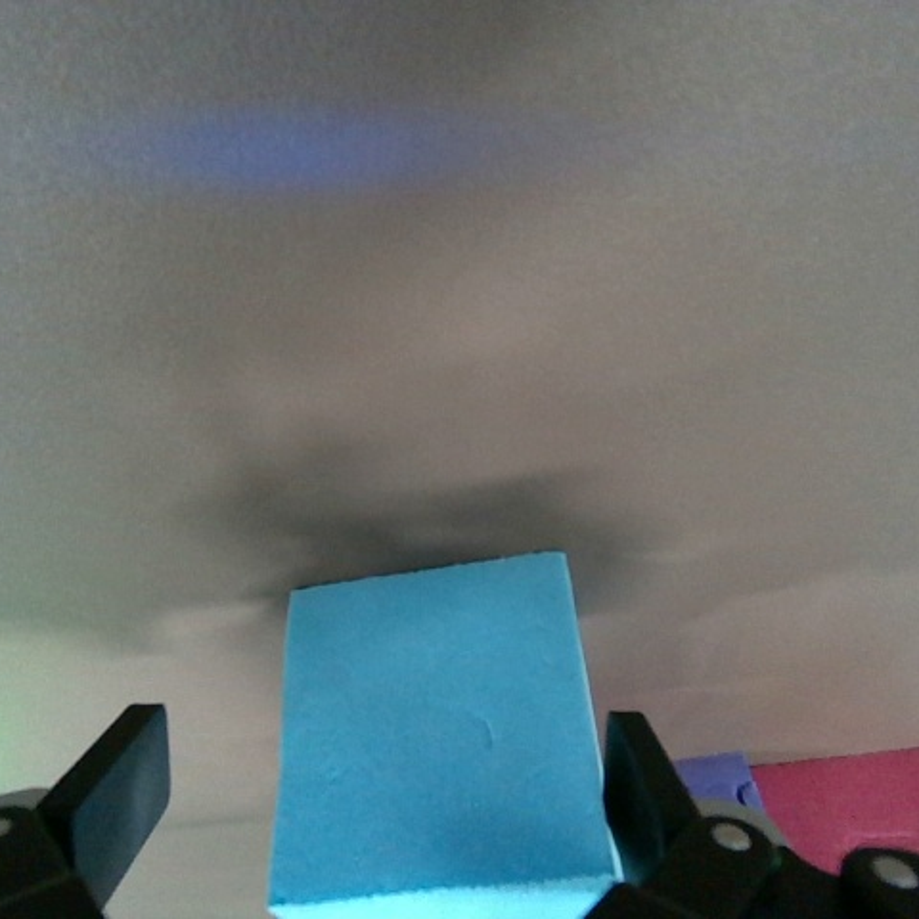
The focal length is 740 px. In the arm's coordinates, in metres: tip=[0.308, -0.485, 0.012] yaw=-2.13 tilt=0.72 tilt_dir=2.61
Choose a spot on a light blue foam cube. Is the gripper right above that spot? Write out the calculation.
Light blue foam cube: at (437, 738)
Where the gripper would land: (389, 652)
Offset right in the image ≈ 0.011 m
Offset up in the image ≈ 0.037 m, ignoring height (the point only appears below the landing spot because of the viewpoint)
Image right, in the arm's axes = (cos(yaw), sin(yaw)) = (cos(-2.13), sin(-2.13)) = (-0.531, -0.848)
Image up, in the arm's axes = (-sin(yaw), cos(yaw)) = (0.848, -0.531)
Move = offset right × image right + offset up × image up = 0.011 × (-0.531, -0.848) + 0.037 × (0.848, -0.531) = (0.026, -0.029) m
Goal = tip + move = (0.308, -0.485) + (0.026, -0.029) = (0.334, -0.514) m
Distance to move = √(0.026² + (-0.029)²) = 0.039 m
Lined up (within 0.02 m)? 0.039 ≥ 0.02, so no
